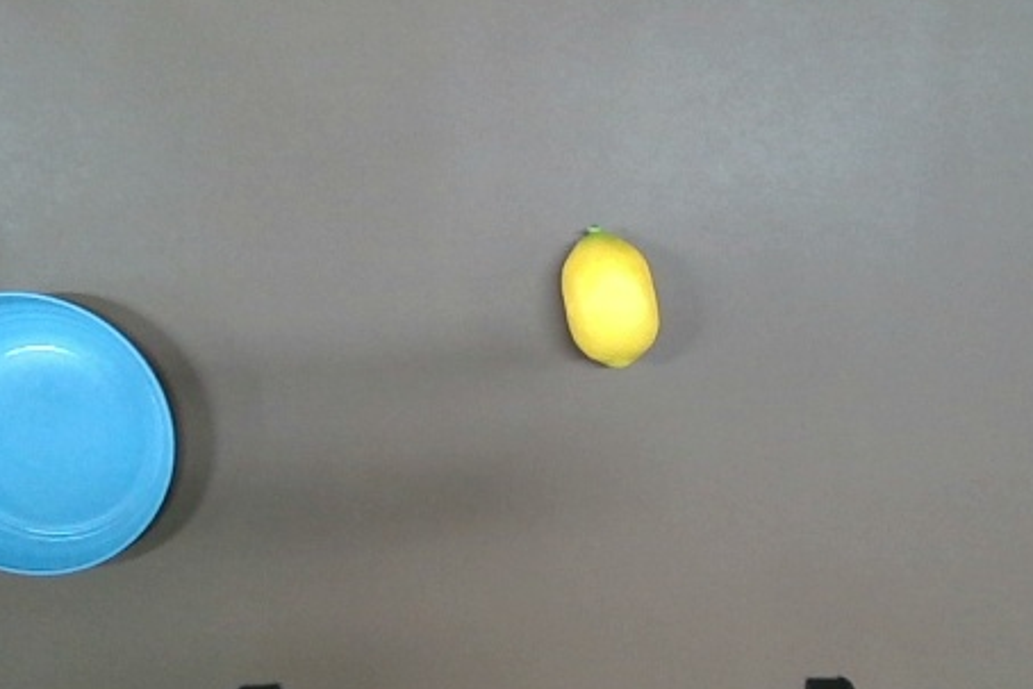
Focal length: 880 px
### Imagine arms parked at each side of the frame. Which arm, left or right, would need to stretch less to reach the blue plate @ (x=26, y=430)?
left

### After flipping this image so top swaps with bottom, is the blue plate @ (x=26, y=430) on the right or left?
left

